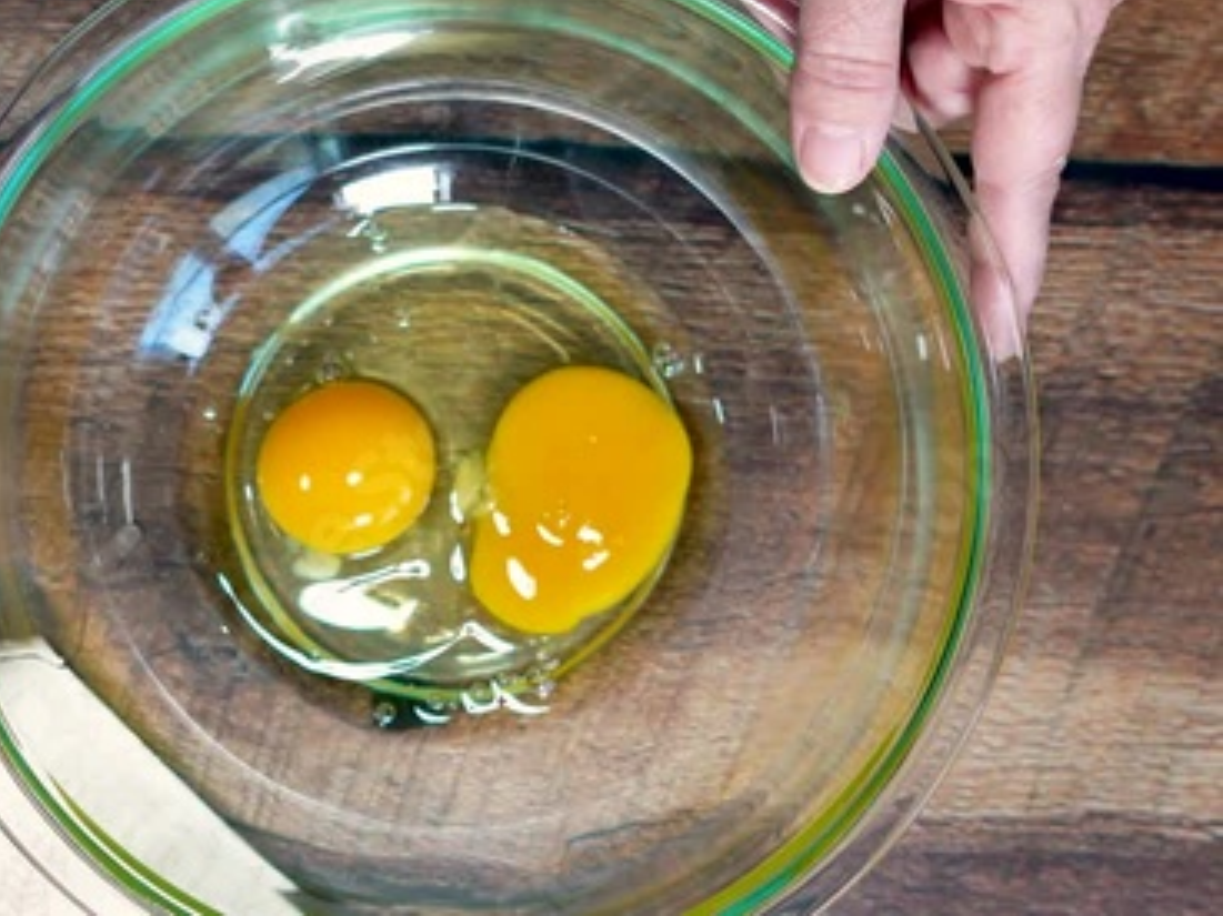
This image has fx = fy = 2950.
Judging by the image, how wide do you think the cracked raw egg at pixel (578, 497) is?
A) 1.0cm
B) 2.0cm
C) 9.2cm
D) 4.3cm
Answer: D) 4.3cm
